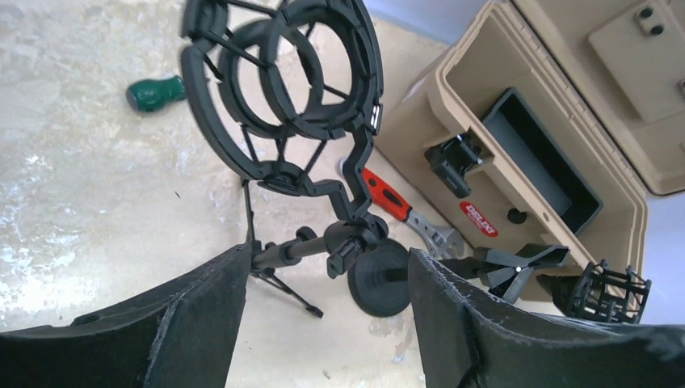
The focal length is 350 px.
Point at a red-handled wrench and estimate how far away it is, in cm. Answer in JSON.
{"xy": [443, 240], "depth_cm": 54.8}
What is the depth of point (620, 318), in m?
0.37
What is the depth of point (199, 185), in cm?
39.3
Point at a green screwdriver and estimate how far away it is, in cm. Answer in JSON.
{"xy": [150, 93], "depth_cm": 36.0}
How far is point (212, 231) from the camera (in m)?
0.39
